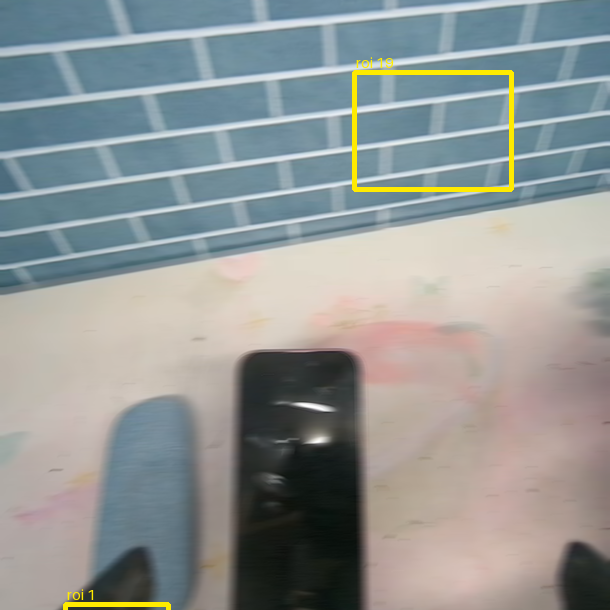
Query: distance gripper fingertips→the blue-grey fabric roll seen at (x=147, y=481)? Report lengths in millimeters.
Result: 257 mm in a straight line.
